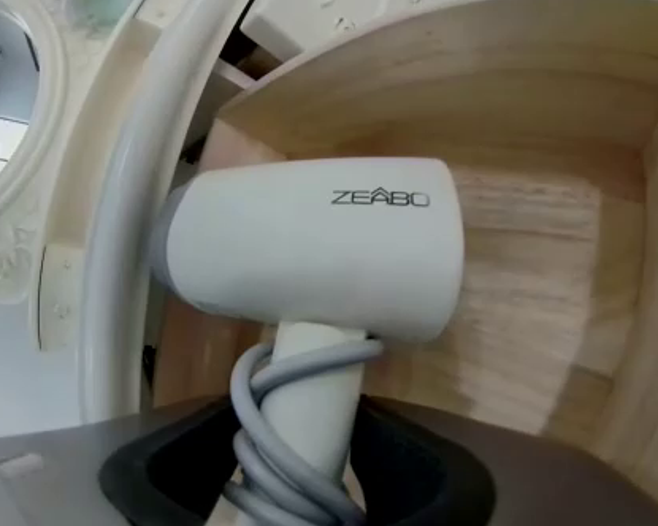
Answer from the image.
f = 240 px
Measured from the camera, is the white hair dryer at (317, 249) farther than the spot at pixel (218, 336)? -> no
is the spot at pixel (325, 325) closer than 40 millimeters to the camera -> no
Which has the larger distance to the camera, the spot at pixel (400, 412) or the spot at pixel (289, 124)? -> the spot at pixel (289, 124)
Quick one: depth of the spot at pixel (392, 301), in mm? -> 74 millimeters
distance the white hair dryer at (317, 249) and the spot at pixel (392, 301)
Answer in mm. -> 28 millimeters
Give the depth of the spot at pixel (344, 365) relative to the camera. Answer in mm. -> 79 millimeters
